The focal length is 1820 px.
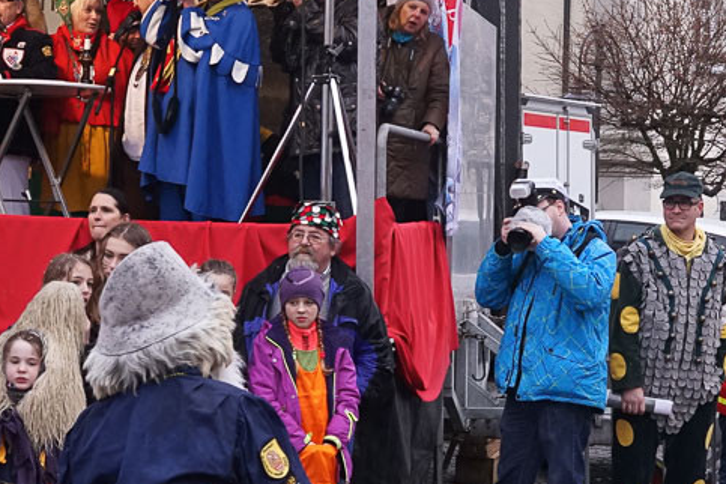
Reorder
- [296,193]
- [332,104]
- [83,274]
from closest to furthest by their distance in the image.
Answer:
1. [83,274]
2. [332,104]
3. [296,193]

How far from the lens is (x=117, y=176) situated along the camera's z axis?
1197cm

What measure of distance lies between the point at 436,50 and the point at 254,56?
1065mm

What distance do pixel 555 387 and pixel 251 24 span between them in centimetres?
306

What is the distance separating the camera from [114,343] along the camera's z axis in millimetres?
4833

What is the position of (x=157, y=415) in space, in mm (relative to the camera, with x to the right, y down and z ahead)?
(-525, 446, 4732)

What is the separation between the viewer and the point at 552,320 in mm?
9016

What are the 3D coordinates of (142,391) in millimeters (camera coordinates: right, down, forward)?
(-571, 389, 4796)

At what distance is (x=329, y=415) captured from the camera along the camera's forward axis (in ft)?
27.2

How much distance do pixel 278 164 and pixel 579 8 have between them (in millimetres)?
15543

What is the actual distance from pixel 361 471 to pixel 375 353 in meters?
0.88

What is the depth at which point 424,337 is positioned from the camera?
958cm

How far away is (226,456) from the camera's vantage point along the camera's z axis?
4682 mm

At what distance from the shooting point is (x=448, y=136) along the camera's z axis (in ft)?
34.4

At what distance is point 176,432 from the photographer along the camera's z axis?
4703mm

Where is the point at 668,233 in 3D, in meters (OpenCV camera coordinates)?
(1.59, -0.04, 9.45)

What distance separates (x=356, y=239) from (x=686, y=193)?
1.72 metres

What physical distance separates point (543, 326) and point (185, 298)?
4.36 metres

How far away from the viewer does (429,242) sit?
10.0 m

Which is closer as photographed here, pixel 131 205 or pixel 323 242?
pixel 323 242

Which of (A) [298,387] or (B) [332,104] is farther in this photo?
(B) [332,104]

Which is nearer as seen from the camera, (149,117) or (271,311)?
(271,311)

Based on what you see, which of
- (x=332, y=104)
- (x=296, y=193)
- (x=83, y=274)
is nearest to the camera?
(x=83, y=274)
